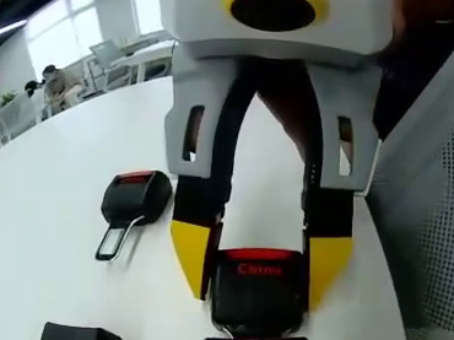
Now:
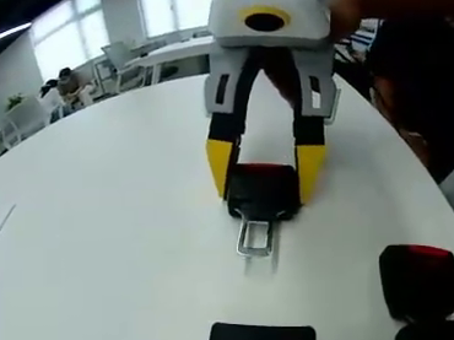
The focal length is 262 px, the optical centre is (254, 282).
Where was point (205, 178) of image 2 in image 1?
hidden
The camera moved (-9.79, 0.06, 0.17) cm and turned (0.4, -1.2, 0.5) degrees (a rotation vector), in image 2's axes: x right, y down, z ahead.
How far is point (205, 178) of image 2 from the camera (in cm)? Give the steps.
In image 1: hidden, so can't triangulate
Depth ≈ 22.6 cm
